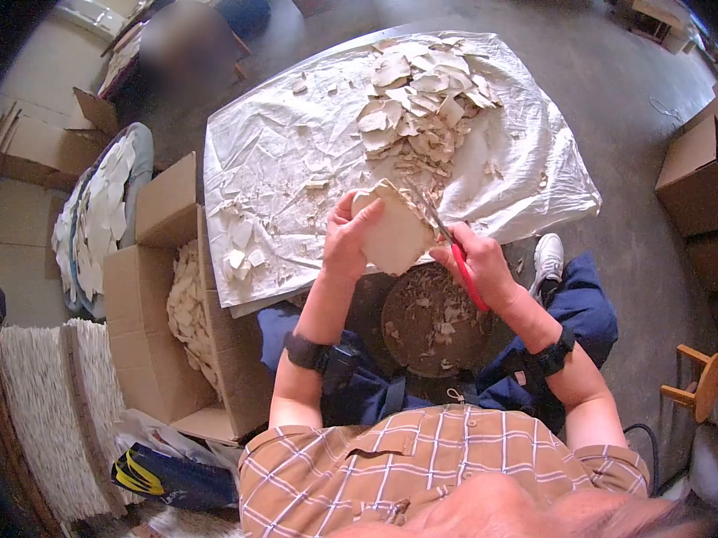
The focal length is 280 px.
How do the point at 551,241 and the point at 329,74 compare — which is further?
the point at 551,241

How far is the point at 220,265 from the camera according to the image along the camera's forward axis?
1.882 feet

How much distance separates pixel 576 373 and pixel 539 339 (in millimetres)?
73

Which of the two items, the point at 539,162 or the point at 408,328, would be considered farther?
the point at 408,328

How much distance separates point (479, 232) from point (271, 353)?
1.304 feet

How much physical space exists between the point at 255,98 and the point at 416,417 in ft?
2.647

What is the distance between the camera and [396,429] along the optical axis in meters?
0.256

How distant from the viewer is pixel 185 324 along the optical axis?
0.745 meters

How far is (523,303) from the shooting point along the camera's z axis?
11.05 inches

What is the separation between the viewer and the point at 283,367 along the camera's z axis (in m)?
0.337

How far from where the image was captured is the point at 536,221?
1.370 ft

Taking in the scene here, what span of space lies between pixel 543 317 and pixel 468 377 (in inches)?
12.53

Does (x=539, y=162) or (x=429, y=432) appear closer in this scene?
(x=429, y=432)

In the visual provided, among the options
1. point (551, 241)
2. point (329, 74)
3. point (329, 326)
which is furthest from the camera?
point (551, 241)

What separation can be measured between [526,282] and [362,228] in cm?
59.7

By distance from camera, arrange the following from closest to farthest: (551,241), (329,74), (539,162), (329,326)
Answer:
1. (329,326)
2. (539,162)
3. (329,74)
4. (551,241)

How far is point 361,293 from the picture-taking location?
777 millimetres

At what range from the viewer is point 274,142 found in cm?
57.3

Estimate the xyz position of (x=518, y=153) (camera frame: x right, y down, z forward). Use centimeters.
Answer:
(30.1, -22.7, 43.2)

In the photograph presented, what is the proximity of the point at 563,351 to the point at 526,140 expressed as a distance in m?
0.400

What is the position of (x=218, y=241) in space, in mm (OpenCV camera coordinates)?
(-328, -68, 583)

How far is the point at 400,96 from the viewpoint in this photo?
0.470m

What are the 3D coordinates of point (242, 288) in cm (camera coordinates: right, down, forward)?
(-25.2, 3.9, 56.0)
